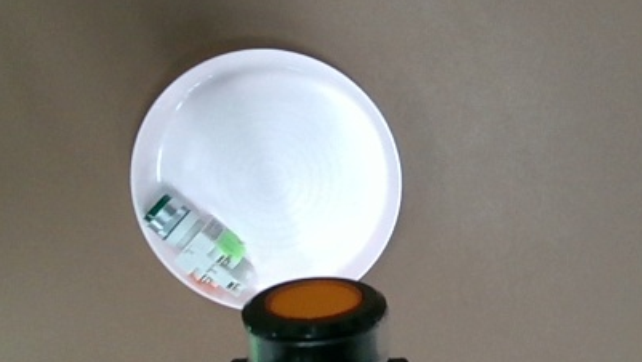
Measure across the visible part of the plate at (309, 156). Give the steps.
True size: about 18.3 cm
Edge pixels: (132, 205), (394, 141)
Size in the image = sqrt((394 - 132)^2 + (205 - 141)^2) = 270 px
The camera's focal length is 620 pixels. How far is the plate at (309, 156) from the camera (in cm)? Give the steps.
Depth = focal length * true size / size in the image = 620 * 18.3 / 270 = 42.0 cm
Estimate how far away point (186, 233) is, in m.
0.416
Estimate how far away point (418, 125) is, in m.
0.432
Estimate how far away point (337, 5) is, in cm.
41.5
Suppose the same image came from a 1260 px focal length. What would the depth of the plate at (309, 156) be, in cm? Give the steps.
Depth = focal length * true size / size in the image = 1260 * 18.3 / 270 = 85.4 cm
